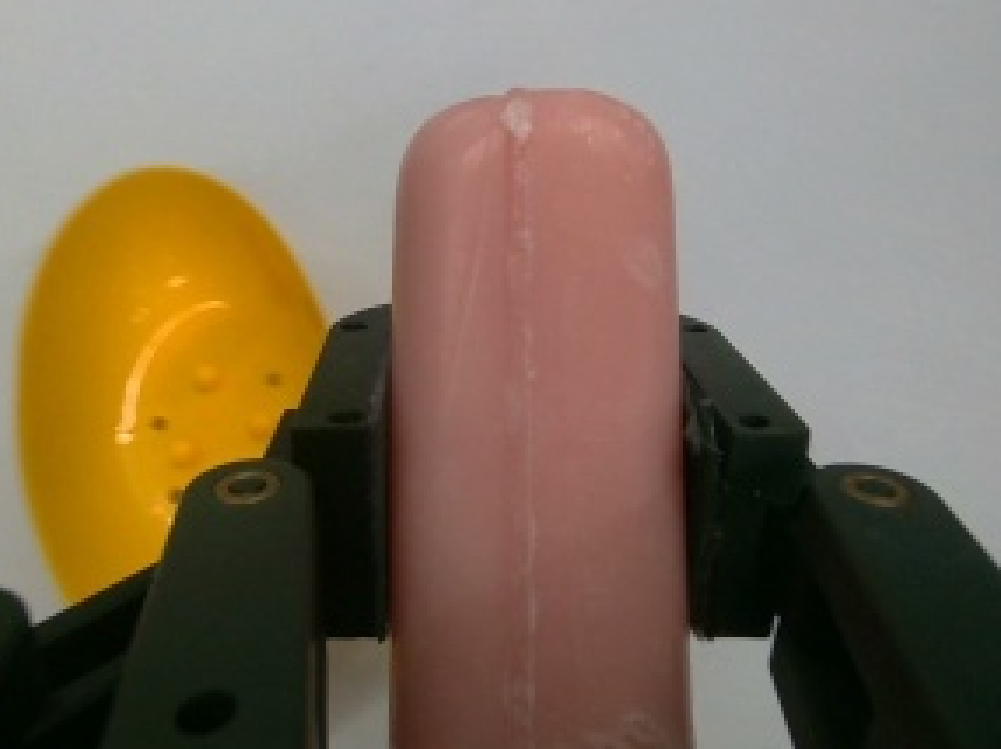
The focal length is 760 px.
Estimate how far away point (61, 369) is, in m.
0.181
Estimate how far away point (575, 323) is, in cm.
8.0
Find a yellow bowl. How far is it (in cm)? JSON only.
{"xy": [162, 397], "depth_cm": 19.9}
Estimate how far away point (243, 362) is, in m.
0.202
